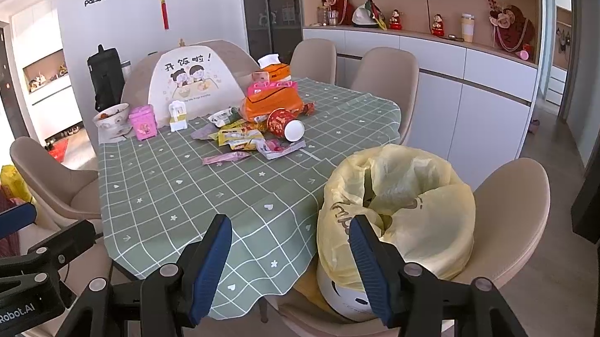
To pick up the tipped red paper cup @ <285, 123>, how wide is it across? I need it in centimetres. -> Just about 6.0 cm.
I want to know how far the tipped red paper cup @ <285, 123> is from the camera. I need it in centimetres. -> The camera is 56.1 cm from the tipped red paper cup @ <285, 123>.
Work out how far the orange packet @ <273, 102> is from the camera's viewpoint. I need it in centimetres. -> Around 64.3 cm.
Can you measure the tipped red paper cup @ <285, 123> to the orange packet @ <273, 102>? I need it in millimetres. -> I get 109 mm.
